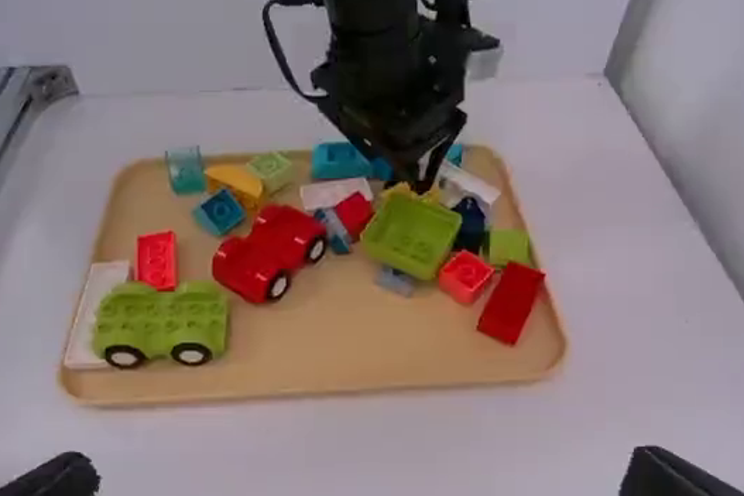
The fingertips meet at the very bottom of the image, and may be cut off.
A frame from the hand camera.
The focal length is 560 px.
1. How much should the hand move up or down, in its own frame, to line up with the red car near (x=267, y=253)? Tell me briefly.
The gripper should go 0.105 meters down.
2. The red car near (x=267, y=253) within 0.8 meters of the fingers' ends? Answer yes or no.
Yes.
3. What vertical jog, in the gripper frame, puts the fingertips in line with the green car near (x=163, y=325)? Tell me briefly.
The gripper should go 0.139 meters down.
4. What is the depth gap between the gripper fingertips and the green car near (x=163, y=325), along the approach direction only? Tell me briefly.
0.284 meters.
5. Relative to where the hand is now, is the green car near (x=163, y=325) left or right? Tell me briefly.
I'd say left.
